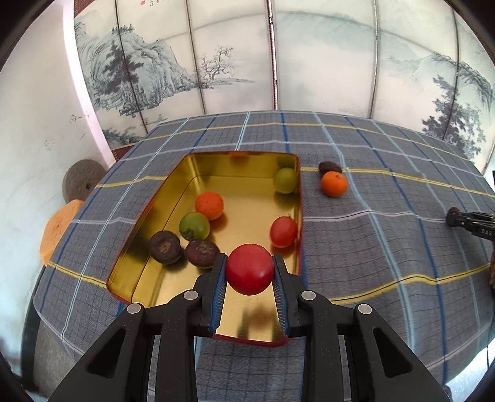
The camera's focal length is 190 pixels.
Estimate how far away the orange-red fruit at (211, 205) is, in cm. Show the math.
Real size ≈ 3.8 cm
Edge pixels: (198, 196), (222, 213)
Apparent size = √((222 − 198)² + (213 − 196)²) = 29 px
Depth = focal length × real size ÷ apparent size = 190 × 3.8 ÷ 29 = 24.9 cm
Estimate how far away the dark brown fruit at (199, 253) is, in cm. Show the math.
Real size ≈ 3.0 cm
Edge pixels: (194, 265), (207, 240)
Apparent size = √((207 − 194)² + (265 − 240)²) = 28 px
Depth = focal length × real size ÷ apparent size = 190 × 3.0 ÷ 28 = 20.4 cm
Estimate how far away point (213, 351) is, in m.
0.136
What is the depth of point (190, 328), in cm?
5.6
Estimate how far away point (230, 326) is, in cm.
15.5
